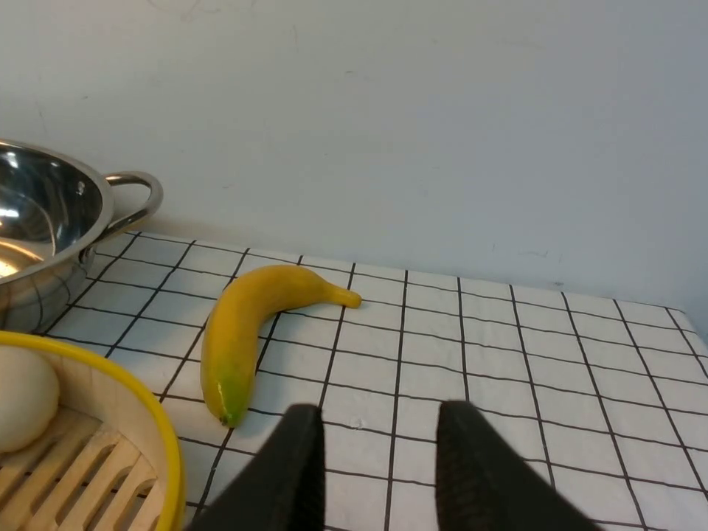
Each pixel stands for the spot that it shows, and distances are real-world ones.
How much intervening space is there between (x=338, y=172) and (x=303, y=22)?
0.389 feet

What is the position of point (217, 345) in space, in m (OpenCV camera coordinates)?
(-0.082, 0.048, 0.402)

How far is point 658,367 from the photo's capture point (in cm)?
49.7

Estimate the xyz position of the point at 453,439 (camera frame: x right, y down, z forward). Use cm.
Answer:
(1.5, 2.7, 10.1)

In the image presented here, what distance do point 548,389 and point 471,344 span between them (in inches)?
2.58

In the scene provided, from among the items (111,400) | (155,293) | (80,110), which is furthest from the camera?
(80,110)

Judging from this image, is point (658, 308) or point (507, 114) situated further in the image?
point (658, 308)

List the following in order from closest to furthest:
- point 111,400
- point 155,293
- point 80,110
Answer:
1. point 111,400
2. point 155,293
3. point 80,110

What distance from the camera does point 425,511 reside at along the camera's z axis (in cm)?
34.7

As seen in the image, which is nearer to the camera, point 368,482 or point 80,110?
point 368,482

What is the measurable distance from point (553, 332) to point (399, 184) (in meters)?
0.172

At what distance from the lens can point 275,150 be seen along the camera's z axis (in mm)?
552

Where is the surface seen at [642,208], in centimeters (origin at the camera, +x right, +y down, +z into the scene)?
(23.7, -4.7, 54.9)

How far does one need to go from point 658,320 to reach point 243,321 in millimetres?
355

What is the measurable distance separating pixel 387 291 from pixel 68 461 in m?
0.284

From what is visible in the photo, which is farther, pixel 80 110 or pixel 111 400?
pixel 80 110

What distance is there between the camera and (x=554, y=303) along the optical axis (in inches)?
22.25

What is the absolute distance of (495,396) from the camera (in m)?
0.441

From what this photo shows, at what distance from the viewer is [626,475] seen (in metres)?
0.389

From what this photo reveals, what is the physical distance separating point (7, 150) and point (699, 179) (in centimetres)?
54.0

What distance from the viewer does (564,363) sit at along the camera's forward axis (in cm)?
48.6

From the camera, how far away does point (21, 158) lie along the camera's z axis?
1.700 feet

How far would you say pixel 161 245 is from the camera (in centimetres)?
56.8
